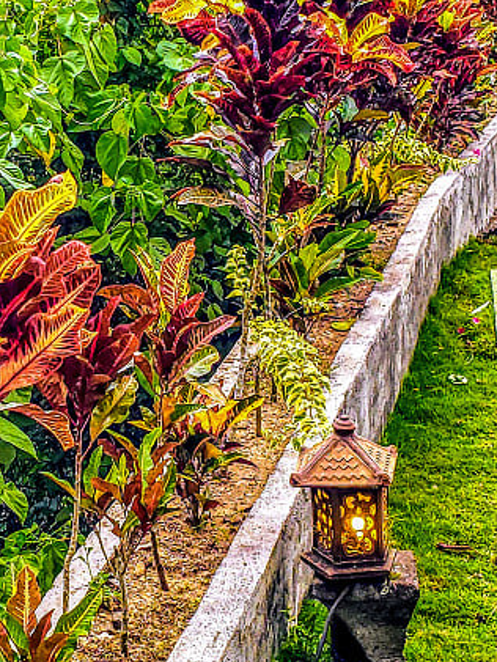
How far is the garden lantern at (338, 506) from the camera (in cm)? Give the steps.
Edge pixels: (344, 414), (336, 580)
True size: about 38.3 cm
Apparent size = sqrt((344 - 336)^2 + (580 - 414)^2) = 166 px
Focal length: about 1190 px
Depth = focal length * true size / apparent size = 1190 * 38.3 / 166 = 274.6 cm
